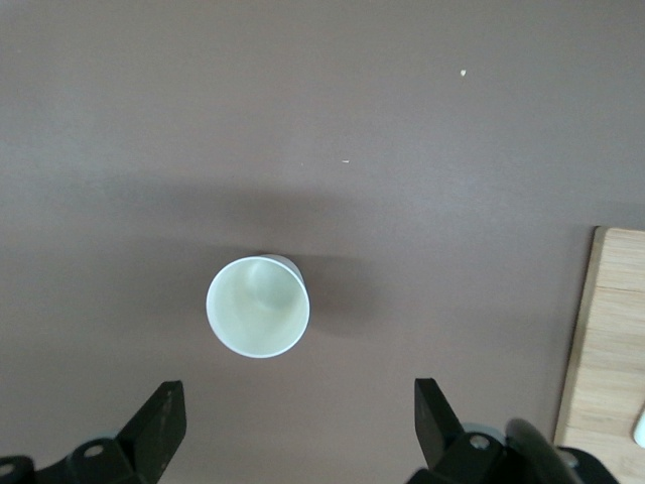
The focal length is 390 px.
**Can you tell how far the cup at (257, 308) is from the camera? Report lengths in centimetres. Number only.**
36.4

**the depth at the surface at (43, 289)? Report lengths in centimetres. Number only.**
38.2

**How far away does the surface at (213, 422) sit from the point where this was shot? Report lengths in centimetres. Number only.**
38.5

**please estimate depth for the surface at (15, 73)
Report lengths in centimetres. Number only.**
36.0

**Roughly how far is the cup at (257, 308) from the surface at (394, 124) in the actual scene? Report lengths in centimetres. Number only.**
20.8

